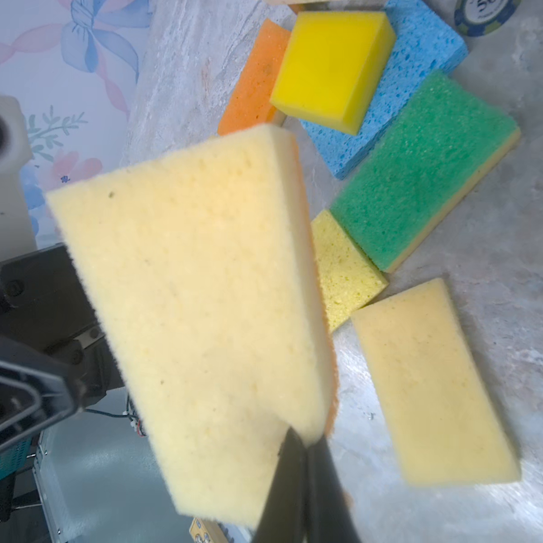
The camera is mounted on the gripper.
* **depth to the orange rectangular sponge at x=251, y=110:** 12.2 inches
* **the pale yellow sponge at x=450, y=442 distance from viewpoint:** 7.6 inches
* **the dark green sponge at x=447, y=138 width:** 2.8 inches
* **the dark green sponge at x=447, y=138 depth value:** 7.8 inches
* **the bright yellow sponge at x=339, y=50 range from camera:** 8.9 inches
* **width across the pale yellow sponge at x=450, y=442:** 2.7 inches
